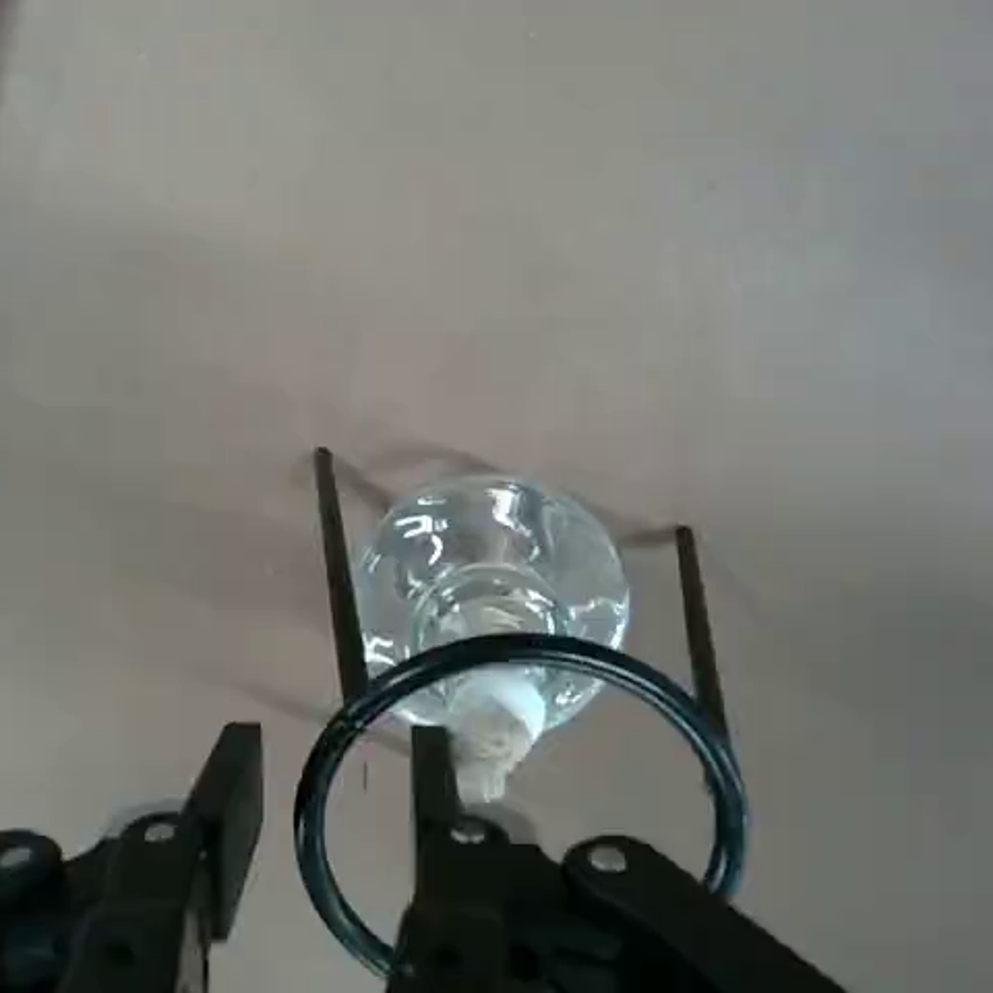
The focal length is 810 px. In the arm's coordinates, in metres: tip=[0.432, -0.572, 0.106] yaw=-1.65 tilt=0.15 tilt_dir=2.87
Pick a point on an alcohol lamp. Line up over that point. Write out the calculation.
Alcohol lamp: at (497, 588)
Going straight down, the gripper lands at: (337, 768)
Gap right in the picture ≈ 0.036 m
Gap up in the picture ≈ 0.016 m
Picture right, in the arm's axes = (cos(yaw), sin(yaw)) = (cos(-1.65), sin(-1.65)) = (-0.079, -0.997)
Picture up, in the arm's axes = (-sin(yaw), cos(yaw)) = (0.997, -0.079)
Move = gap right · picture right + gap up · picture up = 0.036 · (-0.079, -0.997) + 0.016 · (0.997, -0.079) = (0.013, -0.037) m
Target = tip + move = (0.432, -0.572) + (0.013, -0.037) = (0.445, -0.609) m
Distance to move = √(0.013² + (-0.037)²) = 0.039 m
Lined up already (within 0.02 m)? 0.039 ≥ 0.02, so no
